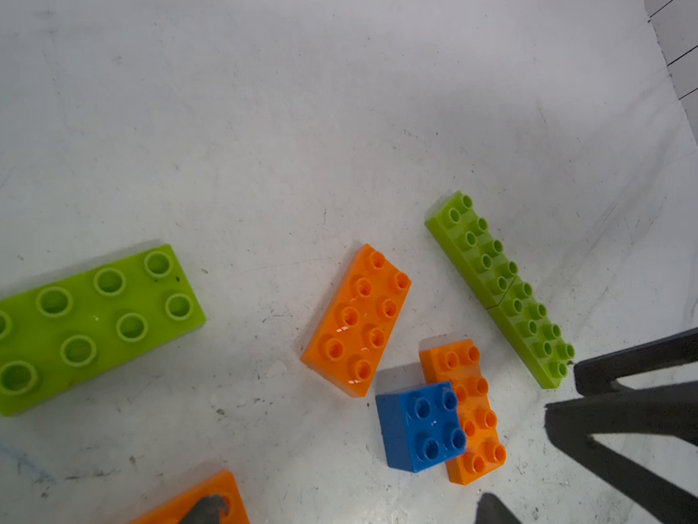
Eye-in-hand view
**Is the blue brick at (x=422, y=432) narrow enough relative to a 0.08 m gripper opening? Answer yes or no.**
Yes

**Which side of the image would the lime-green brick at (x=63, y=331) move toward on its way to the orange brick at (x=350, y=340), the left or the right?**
Right

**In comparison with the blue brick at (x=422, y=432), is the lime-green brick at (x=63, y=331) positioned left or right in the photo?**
Left

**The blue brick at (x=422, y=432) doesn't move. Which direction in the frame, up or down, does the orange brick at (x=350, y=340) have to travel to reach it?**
Down

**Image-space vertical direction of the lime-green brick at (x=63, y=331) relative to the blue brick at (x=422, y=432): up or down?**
Up

